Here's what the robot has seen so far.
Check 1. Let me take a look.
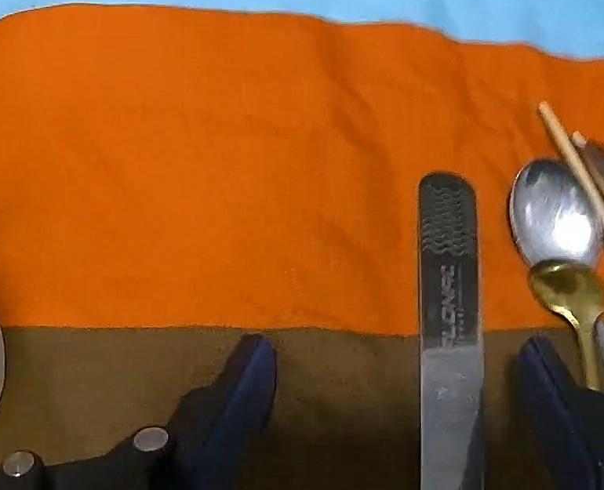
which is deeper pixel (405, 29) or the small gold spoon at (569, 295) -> pixel (405, 29)
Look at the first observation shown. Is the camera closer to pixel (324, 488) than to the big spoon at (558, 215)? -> yes
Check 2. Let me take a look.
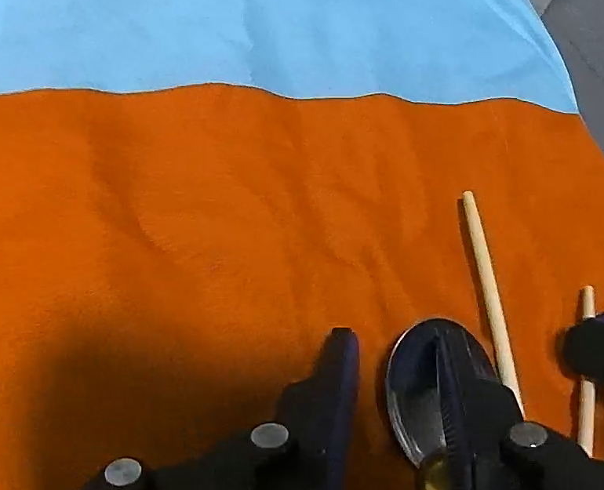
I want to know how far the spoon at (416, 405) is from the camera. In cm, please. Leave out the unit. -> 11.4
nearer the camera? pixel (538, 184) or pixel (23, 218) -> pixel (23, 218)
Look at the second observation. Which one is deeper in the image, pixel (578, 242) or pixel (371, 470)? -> pixel (578, 242)
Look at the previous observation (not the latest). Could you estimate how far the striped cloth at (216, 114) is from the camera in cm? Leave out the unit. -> 17.4
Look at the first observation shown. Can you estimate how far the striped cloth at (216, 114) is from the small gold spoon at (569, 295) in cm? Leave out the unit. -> 13.9
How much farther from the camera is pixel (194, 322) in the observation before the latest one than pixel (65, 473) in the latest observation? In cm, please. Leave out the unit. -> 4.4
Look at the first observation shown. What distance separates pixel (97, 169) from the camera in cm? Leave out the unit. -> 16.0
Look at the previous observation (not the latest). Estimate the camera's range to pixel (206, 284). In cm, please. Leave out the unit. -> 14.0
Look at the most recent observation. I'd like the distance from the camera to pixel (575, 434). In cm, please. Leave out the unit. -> 12.6
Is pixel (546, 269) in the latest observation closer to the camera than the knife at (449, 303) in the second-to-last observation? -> no
